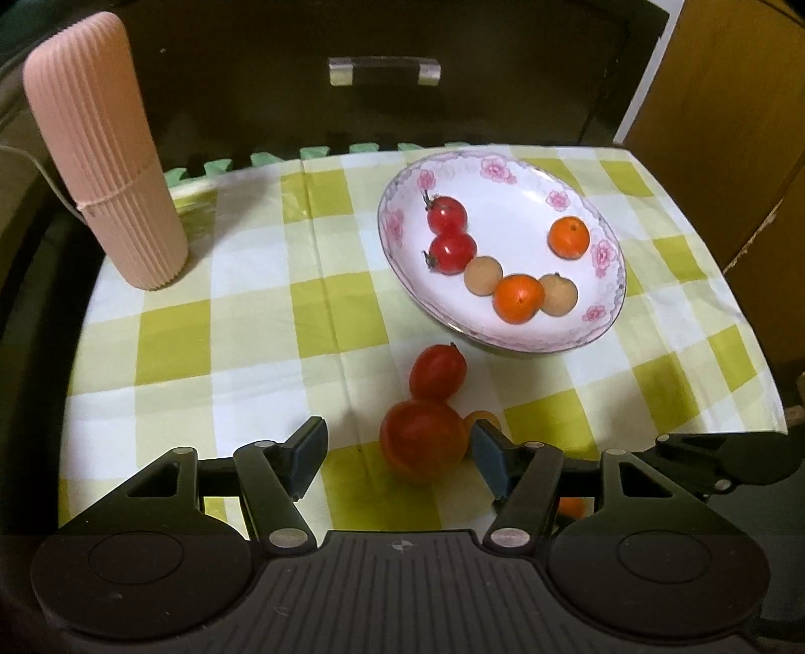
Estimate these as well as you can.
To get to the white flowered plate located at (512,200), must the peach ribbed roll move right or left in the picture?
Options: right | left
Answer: right
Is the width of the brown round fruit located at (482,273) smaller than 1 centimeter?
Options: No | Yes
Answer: No
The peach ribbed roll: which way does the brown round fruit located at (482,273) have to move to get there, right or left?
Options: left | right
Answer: left
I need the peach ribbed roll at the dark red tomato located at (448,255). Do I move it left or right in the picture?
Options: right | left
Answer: right
